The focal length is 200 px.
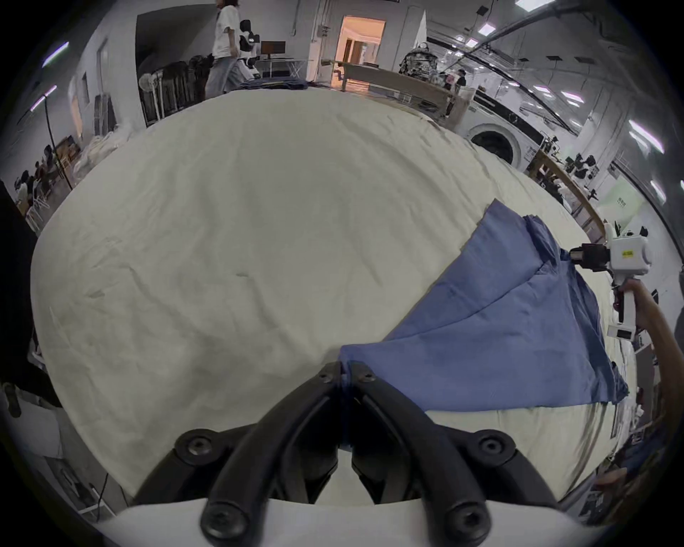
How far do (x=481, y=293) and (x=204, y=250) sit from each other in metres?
0.275

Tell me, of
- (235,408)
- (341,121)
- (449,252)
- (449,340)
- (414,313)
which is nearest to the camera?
(235,408)

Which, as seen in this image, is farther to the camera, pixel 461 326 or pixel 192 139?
pixel 192 139

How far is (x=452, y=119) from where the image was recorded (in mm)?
998

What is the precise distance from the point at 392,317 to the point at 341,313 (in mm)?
41

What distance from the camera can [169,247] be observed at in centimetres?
14.6

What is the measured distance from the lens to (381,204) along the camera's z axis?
220mm

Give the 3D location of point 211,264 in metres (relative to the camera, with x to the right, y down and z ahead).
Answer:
(-0.109, -0.008, 0.148)

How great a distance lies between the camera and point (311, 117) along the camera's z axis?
0.350m

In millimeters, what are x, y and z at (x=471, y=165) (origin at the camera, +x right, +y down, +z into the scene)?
(321, -271, 394)

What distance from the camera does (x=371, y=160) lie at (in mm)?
274

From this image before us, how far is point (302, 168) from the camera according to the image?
23.1 cm

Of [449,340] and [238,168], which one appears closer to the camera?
[449,340]

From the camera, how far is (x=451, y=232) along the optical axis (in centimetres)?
22.2

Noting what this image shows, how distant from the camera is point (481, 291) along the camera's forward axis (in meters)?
0.185

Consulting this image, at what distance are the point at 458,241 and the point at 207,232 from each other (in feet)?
0.889

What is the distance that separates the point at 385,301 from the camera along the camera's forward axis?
0.525ft

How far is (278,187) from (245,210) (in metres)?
0.049

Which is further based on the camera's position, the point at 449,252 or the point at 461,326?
the point at 449,252

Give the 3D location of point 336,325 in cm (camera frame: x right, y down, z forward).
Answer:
(-0.4, 3.7, 14.3)

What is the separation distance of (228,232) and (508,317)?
30.2 centimetres

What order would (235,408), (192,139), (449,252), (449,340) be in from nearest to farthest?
(235,408)
(449,340)
(449,252)
(192,139)

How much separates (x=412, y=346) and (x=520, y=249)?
27.2 centimetres
